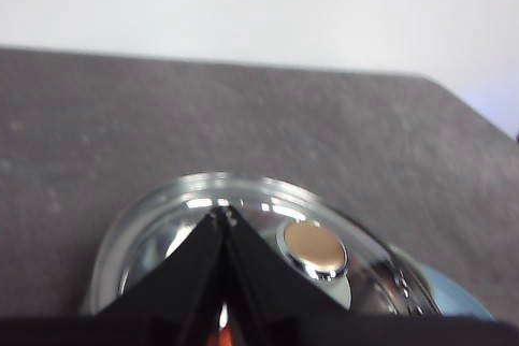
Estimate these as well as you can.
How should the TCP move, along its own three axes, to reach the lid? right by 0.107 meters; down by 0.174 meters; forward by 0.206 meters
